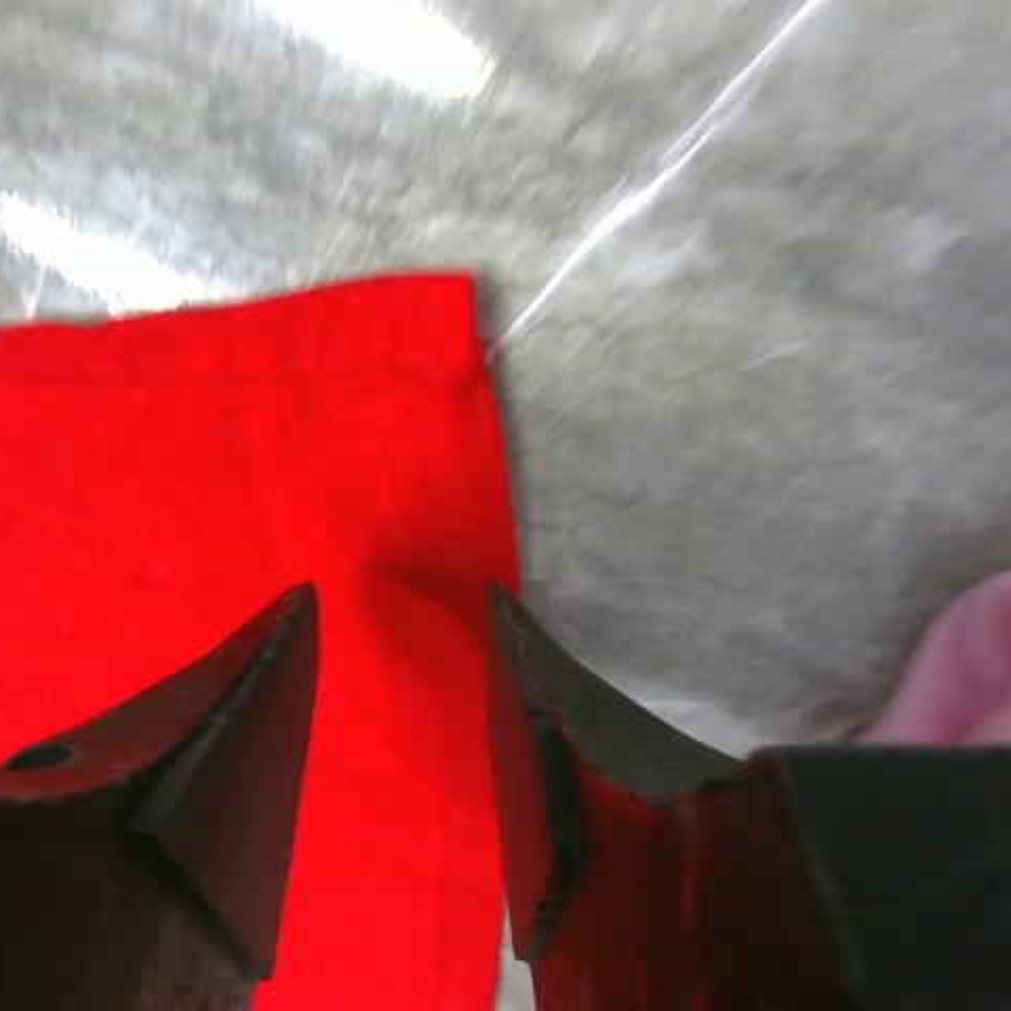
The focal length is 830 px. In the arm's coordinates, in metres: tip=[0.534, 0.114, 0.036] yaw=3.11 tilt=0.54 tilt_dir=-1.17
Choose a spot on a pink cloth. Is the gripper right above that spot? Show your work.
Pink cloth: pixel (997, 668)
Where the gripper would land: (421, 564)
Error right in the image ≈ 0.098 m
Error up in the image ≈ -0.001 m
Image right, in the arm's axes = (cos(yaw), sin(yaw)) = (cos(3.11), sin(3.11)) = (-1.000, 0.032)
Image up, in the arm's axes = (-sin(yaw), cos(yaw)) = (-0.032, -1.000)
Move = error right × image right + error up × image up = 0.098 × (-1.000, 0.032) + (-0.001) × (-0.032, -1.000) = (-0.098, 0.004) m
Goal = tip + move = (0.534, 0.114) + (-0.098, 0.004) = (0.436, 0.118) m
Length of the move = √((-0.098)² + 0.004²) = 0.098 m
Lined up (within 0.02 m)? 0.098 ≥ 0.02, so no
